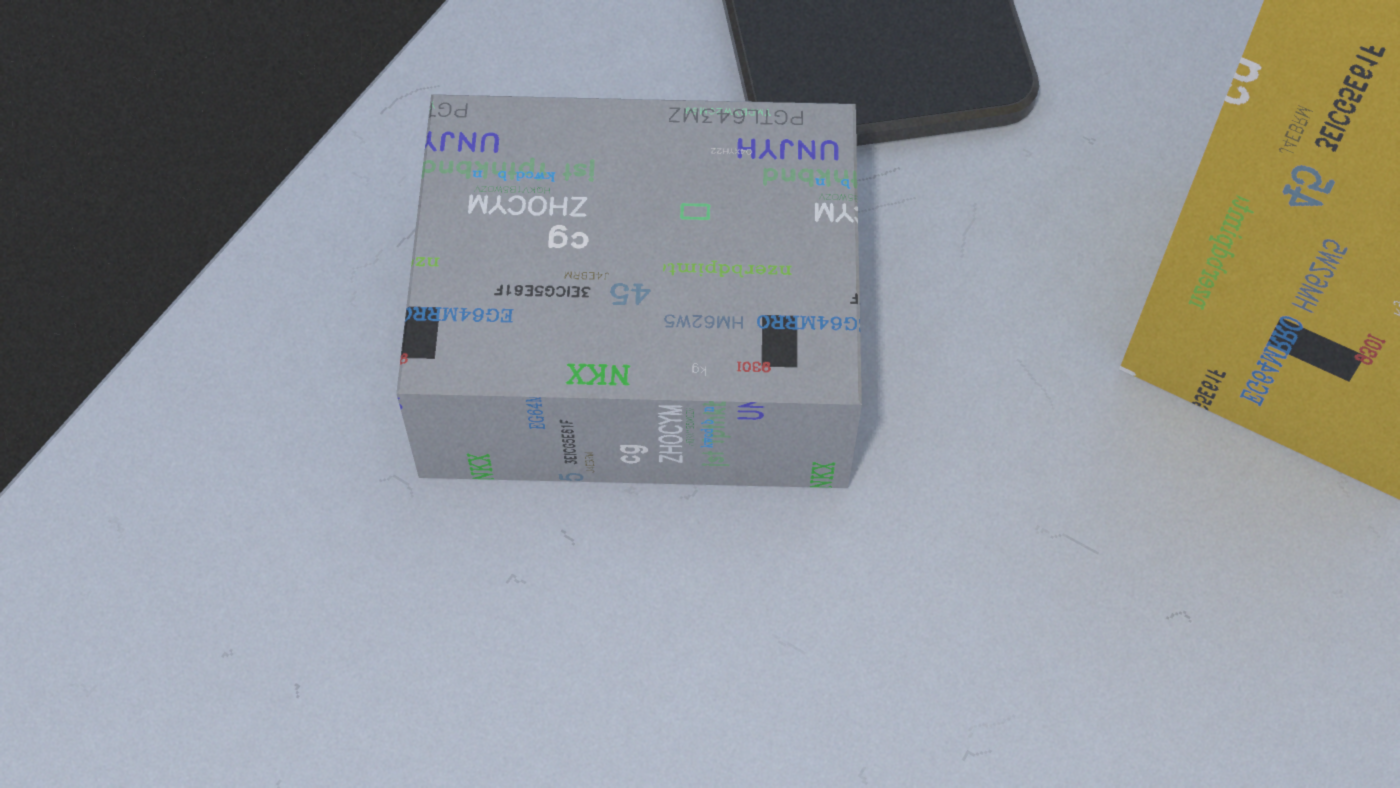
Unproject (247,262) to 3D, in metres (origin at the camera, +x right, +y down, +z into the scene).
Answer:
(-0.115, -0.033, 0.487)

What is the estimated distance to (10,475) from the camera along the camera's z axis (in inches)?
44.11

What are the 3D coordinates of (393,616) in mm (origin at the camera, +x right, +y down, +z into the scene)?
(-70, 51, 440)

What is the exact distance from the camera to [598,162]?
0.451 metres

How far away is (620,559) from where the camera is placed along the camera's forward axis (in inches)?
17.62

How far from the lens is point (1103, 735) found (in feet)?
1.402

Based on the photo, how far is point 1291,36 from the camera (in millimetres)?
358

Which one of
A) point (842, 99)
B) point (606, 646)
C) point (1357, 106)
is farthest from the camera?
point (842, 99)

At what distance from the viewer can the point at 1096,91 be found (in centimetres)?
51.6

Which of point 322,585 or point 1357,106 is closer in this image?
point 1357,106

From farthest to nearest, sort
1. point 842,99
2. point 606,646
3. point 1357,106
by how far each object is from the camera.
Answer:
point 842,99
point 606,646
point 1357,106

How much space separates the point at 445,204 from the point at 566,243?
0.030 meters

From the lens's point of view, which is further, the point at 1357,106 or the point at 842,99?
the point at 842,99

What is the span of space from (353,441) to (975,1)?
0.206 m

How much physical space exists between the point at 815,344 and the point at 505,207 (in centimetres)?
8.0

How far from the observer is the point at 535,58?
52.0cm

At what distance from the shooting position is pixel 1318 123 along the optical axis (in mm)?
372

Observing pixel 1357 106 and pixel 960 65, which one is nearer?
pixel 1357 106

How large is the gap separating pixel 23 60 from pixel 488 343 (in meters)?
0.620

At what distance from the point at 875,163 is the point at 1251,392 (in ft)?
0.379

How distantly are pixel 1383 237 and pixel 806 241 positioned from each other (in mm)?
125

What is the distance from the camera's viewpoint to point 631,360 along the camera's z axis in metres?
0.425

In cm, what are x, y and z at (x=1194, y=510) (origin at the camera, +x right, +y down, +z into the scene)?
(11.7, 2.8, 45.5)
